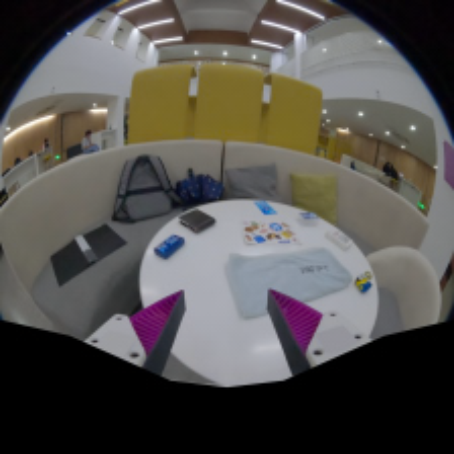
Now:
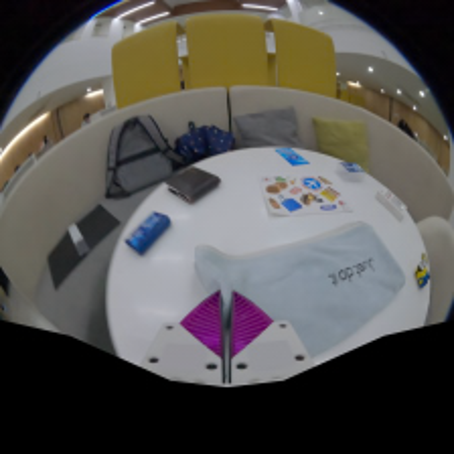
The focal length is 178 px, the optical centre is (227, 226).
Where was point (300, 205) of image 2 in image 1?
[265, 240]
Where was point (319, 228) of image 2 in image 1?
[275, 252]
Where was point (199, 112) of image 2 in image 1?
[198, 161]
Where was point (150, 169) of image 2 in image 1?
[154, 204]
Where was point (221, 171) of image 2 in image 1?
[215, 214]
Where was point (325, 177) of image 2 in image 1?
[286, 223]
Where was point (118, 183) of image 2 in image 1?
[125, 210]
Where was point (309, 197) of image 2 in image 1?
[272, 235]
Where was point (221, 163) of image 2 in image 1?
[214, 209]
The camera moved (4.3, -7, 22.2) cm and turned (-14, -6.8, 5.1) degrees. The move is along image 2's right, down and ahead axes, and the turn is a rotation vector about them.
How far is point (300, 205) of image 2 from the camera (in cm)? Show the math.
In image 1: (265, 240)
Lens distortion: too large to triangulate
Depth: about 36.8 cm
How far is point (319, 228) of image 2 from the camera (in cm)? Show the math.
In image 1: (275, 252)
Lens distortion: too large to triangulate
Depth: about 32.1 cm
